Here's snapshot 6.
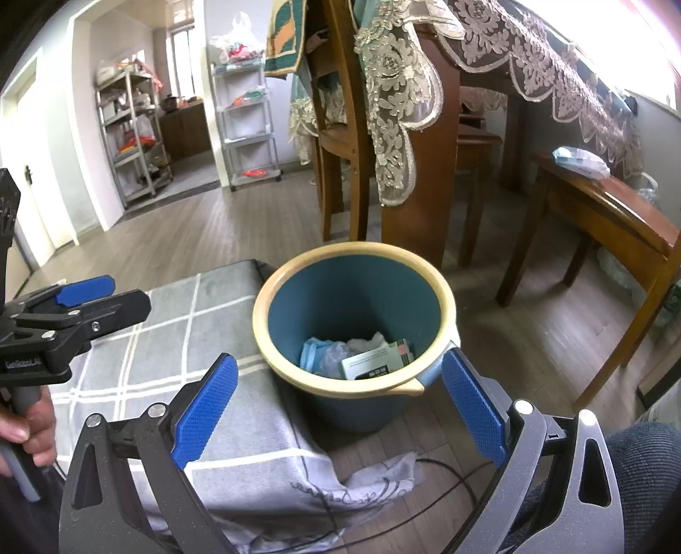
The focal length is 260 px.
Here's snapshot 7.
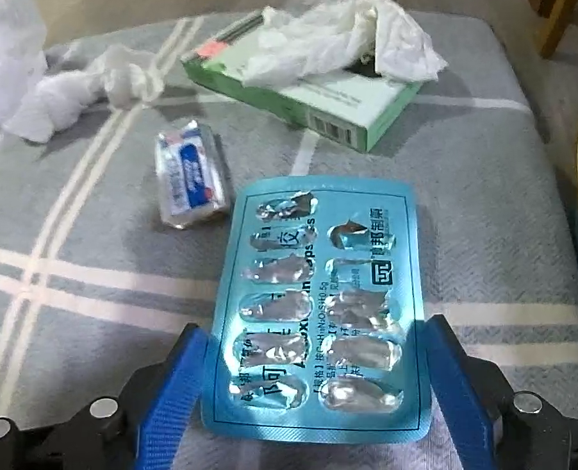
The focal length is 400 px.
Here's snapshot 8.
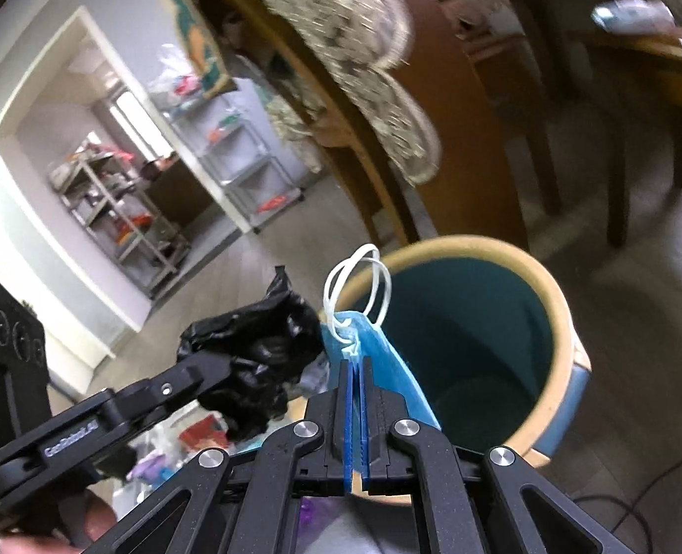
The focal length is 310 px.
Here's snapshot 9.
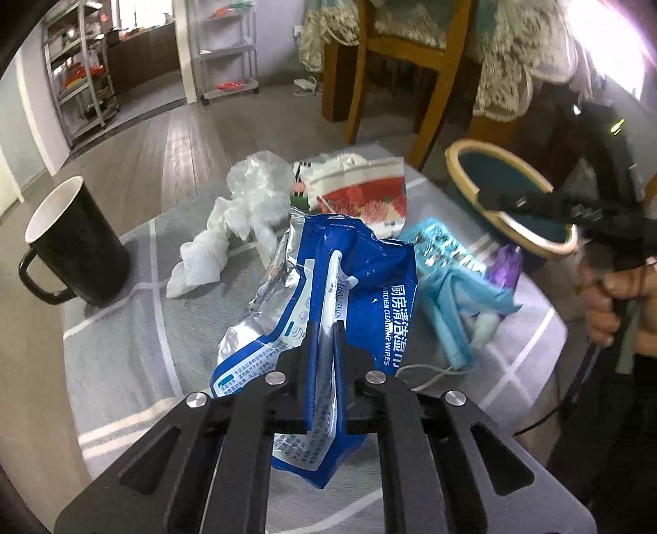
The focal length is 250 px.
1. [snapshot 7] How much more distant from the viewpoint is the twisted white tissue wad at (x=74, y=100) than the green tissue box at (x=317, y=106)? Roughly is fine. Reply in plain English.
The twisted white tissue wad at (x=74, y=100) is more remote from the camera than the green tissue box at (x=317, y=106) by 4 centimetres.
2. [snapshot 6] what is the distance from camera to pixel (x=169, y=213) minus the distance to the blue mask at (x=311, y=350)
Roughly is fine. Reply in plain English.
Taking the blue mask at (x=311, y=350) as the reference, pixel (x=169, y=213) is farther away by 96 centimetres.
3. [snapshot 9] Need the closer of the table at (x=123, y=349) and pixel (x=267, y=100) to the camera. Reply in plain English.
Of the two, the table at (x=123, y=349) and pixel (x=267, y=100), the one nearest the camera is the table at (x=123, y=349).
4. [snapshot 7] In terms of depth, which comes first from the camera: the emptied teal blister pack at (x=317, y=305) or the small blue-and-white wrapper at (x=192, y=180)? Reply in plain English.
The emptied teal blister pack at (x=317, y=305) and the small blue-and-white wrapper at (x=192, y=180) differ in depth, and the closer of them is the emptied teal blister pack.
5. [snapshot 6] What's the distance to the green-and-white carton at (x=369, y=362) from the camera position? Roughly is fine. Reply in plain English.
The distance from the camera to the green-and-white carton at (x=369, y=362) is 39 centimetres.
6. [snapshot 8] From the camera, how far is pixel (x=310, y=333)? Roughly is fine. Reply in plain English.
The z-distance from the camera to pixel (x=310, y=333) is 16 centimetres.
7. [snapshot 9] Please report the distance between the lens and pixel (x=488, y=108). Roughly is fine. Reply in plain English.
From the lens, pixel (x=488, y=108) is about 36 centimetres away.
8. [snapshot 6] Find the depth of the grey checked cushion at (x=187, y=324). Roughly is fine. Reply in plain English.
The depth of the grey checked cushion at (x=187, y=324) is 36 centimetres.
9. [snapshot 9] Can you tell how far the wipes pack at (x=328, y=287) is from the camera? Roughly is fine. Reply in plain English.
Measured from the camera, the wipes pack at (x=328, y=287) is 13 centimetres away.
